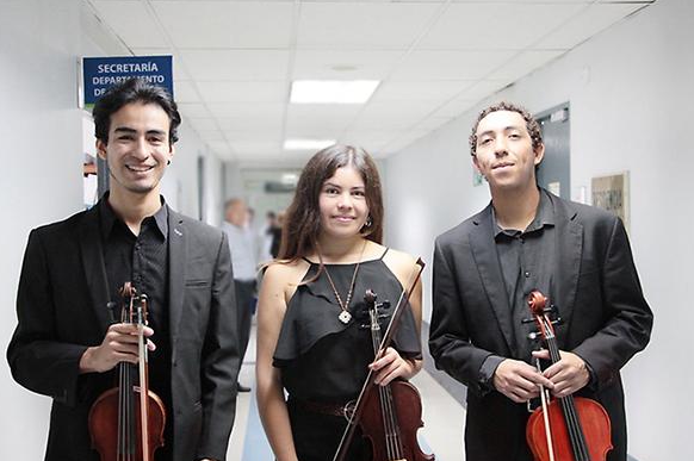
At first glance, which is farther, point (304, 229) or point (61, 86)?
point (61, 86)

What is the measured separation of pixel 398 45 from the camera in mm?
4826

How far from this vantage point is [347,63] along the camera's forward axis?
5402mm

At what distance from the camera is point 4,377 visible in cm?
260

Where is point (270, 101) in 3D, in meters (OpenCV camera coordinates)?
(-0.64, -1.08, 7.02)

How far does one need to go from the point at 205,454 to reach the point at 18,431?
3.90 ft

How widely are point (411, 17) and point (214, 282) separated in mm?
2596

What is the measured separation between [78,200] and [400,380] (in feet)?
7.11

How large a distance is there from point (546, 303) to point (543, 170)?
4.05 m

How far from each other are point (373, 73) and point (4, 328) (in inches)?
144

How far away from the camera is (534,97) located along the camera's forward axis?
5.74m

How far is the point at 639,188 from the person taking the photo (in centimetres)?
414

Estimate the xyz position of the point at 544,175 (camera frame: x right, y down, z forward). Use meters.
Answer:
(1.36, -0.38, 5.78)

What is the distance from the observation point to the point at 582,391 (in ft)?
6.51

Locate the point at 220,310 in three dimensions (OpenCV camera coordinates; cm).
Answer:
(-29, 18, 191)

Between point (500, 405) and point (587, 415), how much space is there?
233 mm

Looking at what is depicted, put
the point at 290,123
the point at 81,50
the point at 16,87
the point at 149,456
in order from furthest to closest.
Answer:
the point at 290,123
the point at 81,50
the point at 16,87
the point at 149,456

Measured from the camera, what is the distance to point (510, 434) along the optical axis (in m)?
2.00

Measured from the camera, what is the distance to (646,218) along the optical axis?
4.05m

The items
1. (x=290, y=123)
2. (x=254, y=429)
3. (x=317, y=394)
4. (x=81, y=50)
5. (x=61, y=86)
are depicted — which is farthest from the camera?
(x=290, y=123)

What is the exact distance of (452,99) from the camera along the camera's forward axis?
22.9 ft

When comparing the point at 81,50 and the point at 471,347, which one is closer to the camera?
the point at 471,347

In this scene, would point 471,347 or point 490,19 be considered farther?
point 490,19
